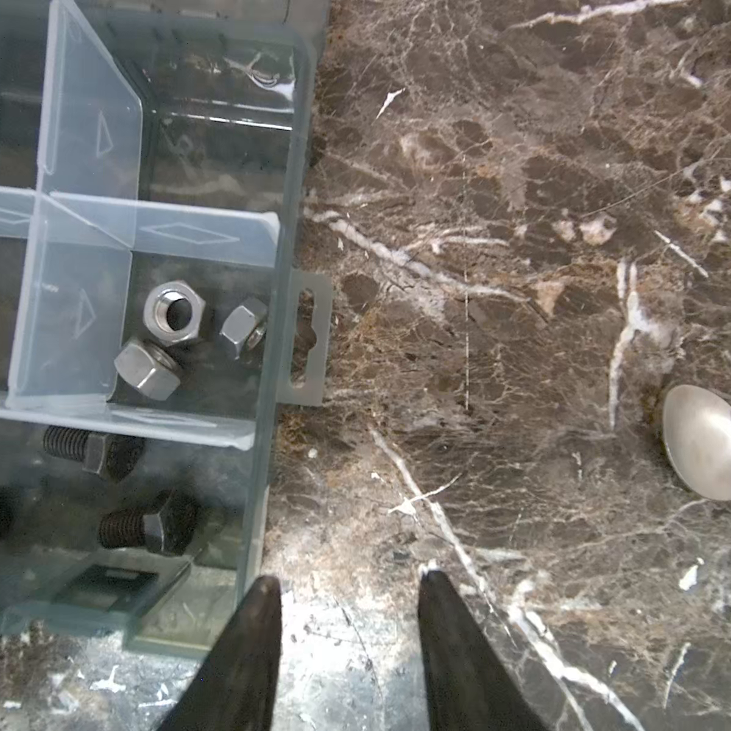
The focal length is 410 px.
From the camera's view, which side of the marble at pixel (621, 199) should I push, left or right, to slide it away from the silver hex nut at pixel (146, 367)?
left
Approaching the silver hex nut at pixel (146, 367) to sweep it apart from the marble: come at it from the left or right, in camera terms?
right
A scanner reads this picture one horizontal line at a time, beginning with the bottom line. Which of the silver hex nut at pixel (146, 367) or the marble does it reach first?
the silver hex nut
